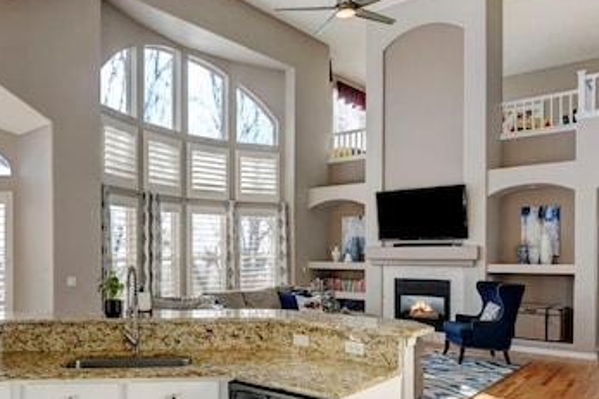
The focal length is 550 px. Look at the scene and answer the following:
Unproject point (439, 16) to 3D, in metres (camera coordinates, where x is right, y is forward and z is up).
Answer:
(2.07, 9.37, 2.76)

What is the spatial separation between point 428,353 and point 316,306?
69.1 inches

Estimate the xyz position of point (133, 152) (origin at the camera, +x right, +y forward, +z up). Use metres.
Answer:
(-2.37, 7.78, 0.66)

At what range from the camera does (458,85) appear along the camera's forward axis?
30.0 ft

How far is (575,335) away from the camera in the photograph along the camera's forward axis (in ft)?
27.0

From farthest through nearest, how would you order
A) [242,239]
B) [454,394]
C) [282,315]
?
1. [242,239]
2. [454,394]
3. [282,315]

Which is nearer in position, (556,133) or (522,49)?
(556,133)

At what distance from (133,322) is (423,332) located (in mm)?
1642

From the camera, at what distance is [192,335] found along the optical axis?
3243 mm

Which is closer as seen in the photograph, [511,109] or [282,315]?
[282,315]

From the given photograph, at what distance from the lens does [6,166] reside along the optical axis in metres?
6.43

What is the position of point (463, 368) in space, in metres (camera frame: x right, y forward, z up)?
(2.01, 7.12, -2.13)

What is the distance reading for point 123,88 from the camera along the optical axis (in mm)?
7771

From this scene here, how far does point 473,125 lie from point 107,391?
7.48 meters

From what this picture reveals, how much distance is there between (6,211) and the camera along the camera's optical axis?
6245mm

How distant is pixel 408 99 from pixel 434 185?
149 centimetres

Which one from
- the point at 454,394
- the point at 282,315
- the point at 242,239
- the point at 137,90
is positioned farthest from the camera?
the point at 242,239

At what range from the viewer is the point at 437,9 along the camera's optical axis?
9399 mm

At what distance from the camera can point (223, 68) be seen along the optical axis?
9.69 m

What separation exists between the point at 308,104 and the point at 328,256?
9.48ft

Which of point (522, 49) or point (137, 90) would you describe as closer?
point (137, 90)

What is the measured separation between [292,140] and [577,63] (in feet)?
19.7

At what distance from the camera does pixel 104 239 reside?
654 centimetres
